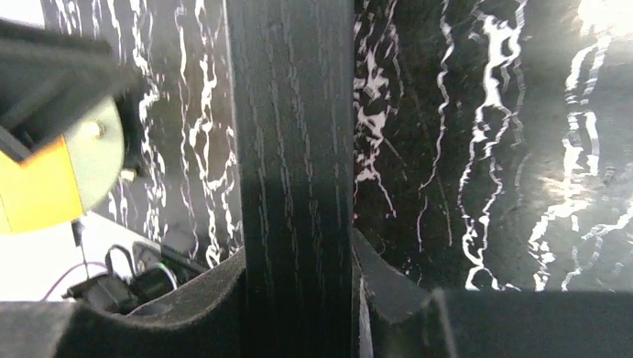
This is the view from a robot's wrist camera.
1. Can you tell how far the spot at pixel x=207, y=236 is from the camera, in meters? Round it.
The camera is separated from the spot at pixel x=207, y=236 by 0.55 m.
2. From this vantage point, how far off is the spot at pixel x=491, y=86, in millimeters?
Seen from the camera, the spot at pixel x=491, y=86 lies at a depth of 291 mm.
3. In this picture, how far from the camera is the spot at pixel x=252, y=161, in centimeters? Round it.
The distance from the camera to the spot at pixel x=252, y=161 is 10 cm.
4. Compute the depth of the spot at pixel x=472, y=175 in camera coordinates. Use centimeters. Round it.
The camera is separated from the spot at pixel x=472, y=175 by 32 cm.
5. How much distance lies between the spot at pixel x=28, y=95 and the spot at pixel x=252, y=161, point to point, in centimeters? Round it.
Between the spot at pixel x=28, y=95 and the spot at pixel x=252, y=161, the distance is 21 cm.
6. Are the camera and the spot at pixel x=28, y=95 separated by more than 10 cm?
yes
